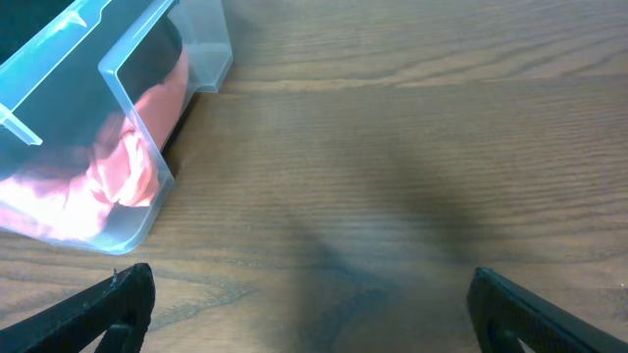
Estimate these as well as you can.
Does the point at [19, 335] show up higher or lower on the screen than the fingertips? Lower.
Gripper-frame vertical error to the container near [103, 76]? 4.7 centimetres up.
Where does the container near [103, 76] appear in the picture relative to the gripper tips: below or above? Above.
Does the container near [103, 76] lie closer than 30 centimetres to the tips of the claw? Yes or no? Yes.
